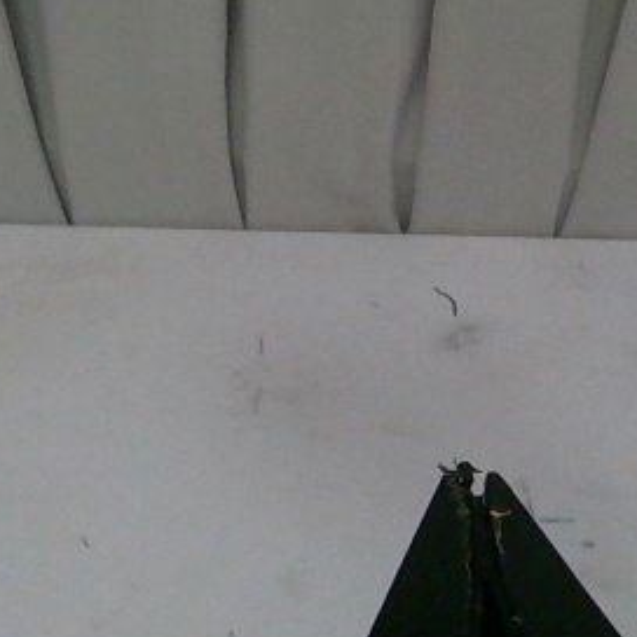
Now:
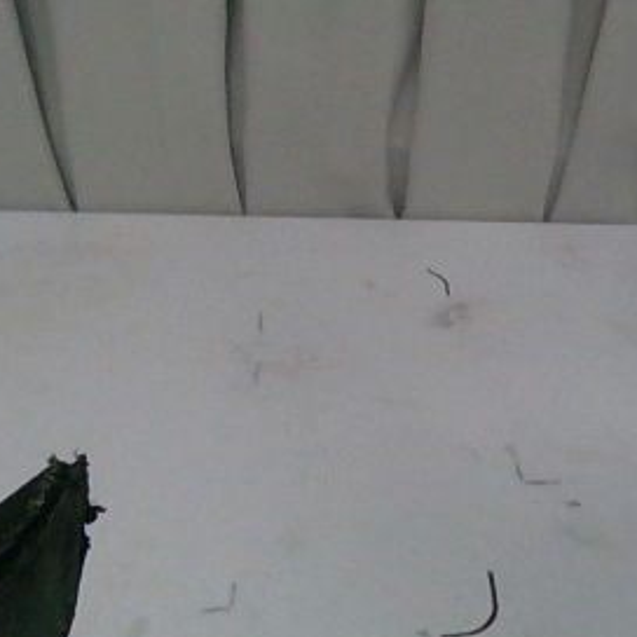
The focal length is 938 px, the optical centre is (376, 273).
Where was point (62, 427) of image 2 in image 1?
[52, 457]
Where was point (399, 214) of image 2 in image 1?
[404, 229]
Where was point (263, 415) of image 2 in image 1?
[263, 446]
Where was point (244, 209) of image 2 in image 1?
[245, 223]
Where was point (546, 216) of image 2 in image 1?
[557, 232]
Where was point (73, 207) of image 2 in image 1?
[69, 220]
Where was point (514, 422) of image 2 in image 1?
[525, 454]
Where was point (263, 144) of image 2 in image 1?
[264, 157]
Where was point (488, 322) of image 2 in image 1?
[497, 344]
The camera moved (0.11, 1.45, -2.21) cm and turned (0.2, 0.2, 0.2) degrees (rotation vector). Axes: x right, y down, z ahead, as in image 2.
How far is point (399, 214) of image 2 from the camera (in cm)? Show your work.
Same point in image 1: (404, 229)
Lens distortion: small
Without the rotation = (404, 229) rotated by (-0.2, -0.2, -0.2) degrees = (401, 232)
Disparity in y = 232 − 214 = 18 px
Pixels from centre = 232 − 273 = -41 px
Depth = (focal length × move down − pixels from centre × move ahead) / disparity = (938 × 1.45 − (-41) × (-2.21)) / 18 = (1360.1 − 90.61) / 18 = 1269.49 / 18 = 70.5 cm
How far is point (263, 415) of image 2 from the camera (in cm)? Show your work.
Same point in image 1: (263, 446)
Lens distortion: small
Without the rotation = (263, 446) rotated by (-0.2, -0.2, -0.2) degrees = (260, 450)
Disparity in y = 450 − 415 = 35 px
Pixels from centre = 450 − 273 = 177 px
Depth = (focal length × move down − pixels from centre × move ahead) / disparity = (938 × 1.45 − 177 × (-2.21)) / 35 = (1360.1 − (-391.17)) / 35 = 1751.27 / 35 = 50.0 cm
